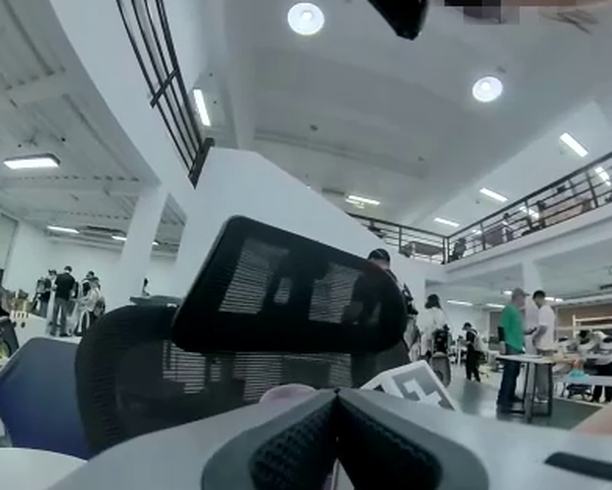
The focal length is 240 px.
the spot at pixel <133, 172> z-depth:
2.460 metres
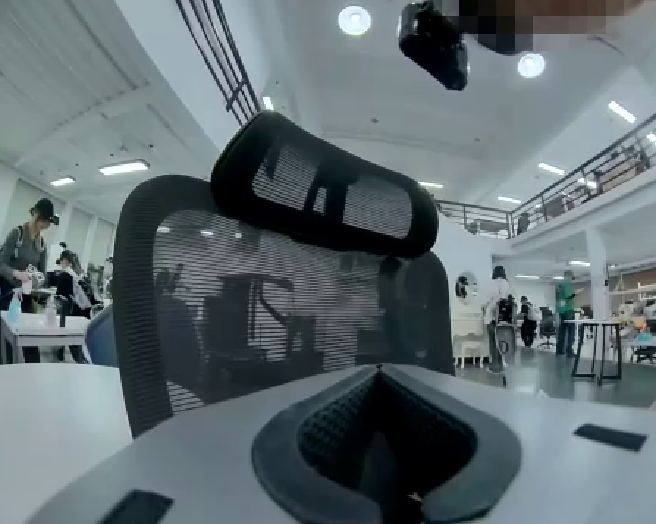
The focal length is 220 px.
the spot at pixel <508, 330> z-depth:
2.097 metres
